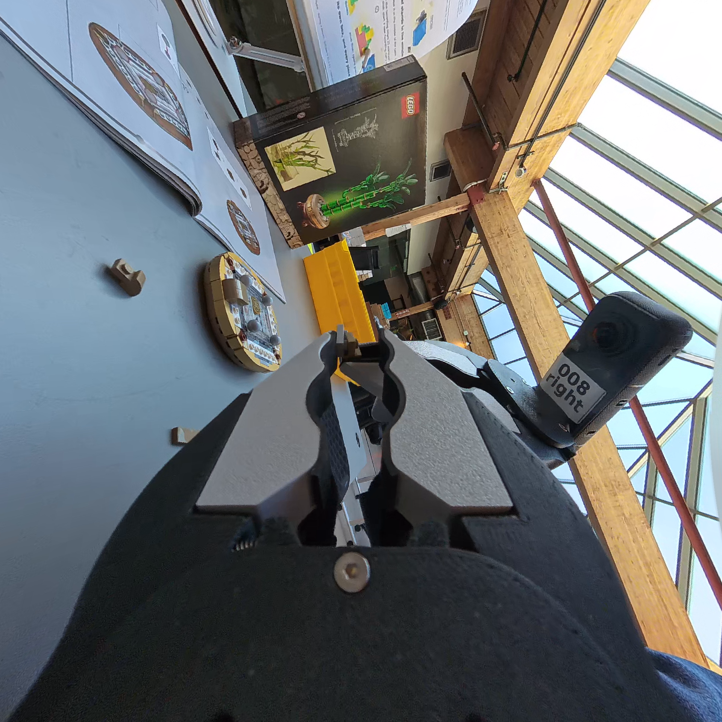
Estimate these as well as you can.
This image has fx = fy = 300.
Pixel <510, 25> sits 370.9 centimeters from the camera.
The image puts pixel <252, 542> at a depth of 6.3 centimeters.
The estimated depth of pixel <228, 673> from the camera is 4.0 centimeters.
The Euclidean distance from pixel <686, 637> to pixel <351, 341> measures 603.1 centimeters.
